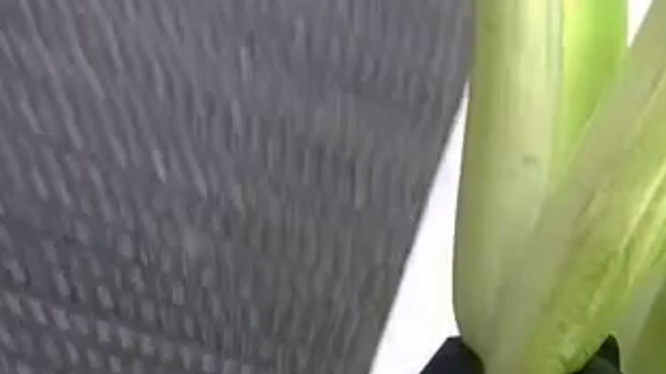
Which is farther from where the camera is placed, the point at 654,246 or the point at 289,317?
the point at 289,317

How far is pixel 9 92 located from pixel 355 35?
3.49 inches

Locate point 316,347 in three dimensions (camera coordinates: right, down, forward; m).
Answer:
(-0.004, 0.044, 0.192)

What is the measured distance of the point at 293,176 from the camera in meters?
0.20

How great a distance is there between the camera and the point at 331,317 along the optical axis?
19.4 centimetres

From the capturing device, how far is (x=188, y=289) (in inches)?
7.39

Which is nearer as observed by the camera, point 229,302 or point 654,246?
point 654,246

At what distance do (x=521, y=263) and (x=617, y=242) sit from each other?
1.3cm

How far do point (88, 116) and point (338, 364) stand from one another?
9.0 centimetres

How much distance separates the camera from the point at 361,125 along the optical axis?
20.3 cm

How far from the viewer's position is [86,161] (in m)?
0.19

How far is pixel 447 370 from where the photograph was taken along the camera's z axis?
0.09 meters

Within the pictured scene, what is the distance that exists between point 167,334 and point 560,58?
0.13m

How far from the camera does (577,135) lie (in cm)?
9.9

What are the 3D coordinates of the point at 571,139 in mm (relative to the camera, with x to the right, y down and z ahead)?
(35, -7, 98)

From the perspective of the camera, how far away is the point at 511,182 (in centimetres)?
9.7

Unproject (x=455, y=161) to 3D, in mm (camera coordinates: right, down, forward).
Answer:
(37, -8, 207)

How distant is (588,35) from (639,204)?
0.03 metres

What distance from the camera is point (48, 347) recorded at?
0.18 metres

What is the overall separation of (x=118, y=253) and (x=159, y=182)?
0.81 inches
